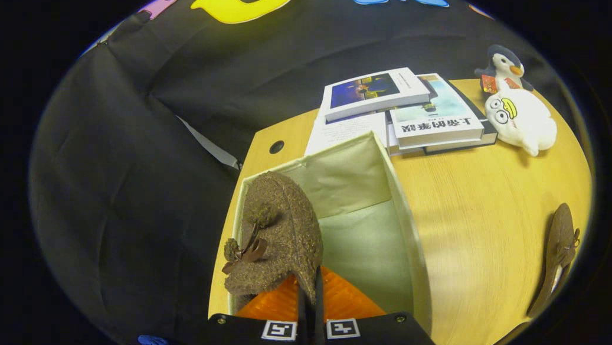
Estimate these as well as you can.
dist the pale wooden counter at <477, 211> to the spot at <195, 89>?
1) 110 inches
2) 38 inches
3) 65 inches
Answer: 2) 38 inches
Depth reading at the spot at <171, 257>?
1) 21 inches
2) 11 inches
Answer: 1) 21 inches
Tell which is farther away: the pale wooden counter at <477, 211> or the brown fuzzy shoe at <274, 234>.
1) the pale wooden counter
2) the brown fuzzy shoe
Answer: 1) the pale wooden counter
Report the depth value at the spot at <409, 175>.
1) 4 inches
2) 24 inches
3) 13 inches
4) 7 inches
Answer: 3) 13 inches
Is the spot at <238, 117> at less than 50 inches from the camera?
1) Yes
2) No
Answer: 1) Yes
